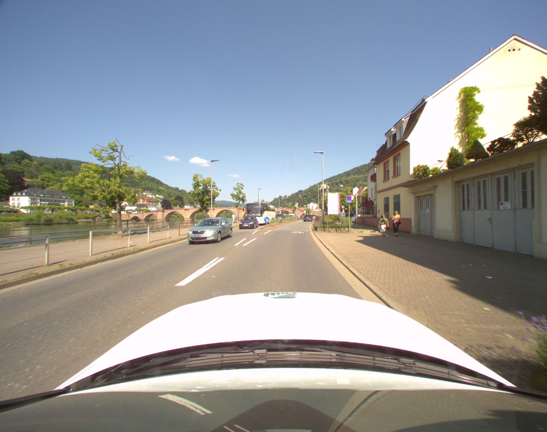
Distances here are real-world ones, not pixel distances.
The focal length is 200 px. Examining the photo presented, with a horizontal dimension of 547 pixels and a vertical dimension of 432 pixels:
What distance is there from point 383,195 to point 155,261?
20.9 m

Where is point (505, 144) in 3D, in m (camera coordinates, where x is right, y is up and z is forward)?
(9.34, 2.83, 8.36)

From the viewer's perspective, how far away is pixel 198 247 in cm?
1018

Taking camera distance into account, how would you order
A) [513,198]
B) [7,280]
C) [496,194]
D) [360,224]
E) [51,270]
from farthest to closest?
[360,224] → [496,194] → [513,198] → [51,270] → [7,280]

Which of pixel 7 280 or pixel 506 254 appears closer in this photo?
pixel 7 280

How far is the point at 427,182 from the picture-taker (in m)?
13.3

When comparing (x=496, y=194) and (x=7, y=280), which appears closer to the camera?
(x=7, y=280)

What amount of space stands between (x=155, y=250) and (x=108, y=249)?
6.01 feet

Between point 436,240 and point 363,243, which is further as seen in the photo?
point 436,240

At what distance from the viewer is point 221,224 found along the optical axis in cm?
1263

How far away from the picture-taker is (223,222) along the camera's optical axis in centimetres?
1285

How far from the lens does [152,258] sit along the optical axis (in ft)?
25.0

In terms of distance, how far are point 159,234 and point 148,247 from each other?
5907mm

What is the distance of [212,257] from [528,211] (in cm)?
1137

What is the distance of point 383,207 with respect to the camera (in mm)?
20993

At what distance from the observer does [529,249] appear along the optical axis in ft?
23.4

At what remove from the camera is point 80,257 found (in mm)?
7554

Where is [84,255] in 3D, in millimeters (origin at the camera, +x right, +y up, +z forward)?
(-7324, -1533, 7765)

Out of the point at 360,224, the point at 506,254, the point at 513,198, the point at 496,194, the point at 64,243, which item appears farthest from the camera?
the point at 360,224

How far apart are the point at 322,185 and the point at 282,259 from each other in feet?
43.0

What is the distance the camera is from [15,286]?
4.80m

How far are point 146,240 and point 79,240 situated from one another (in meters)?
3.37

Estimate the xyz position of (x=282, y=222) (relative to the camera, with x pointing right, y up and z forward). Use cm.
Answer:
(73, -118, 3028)
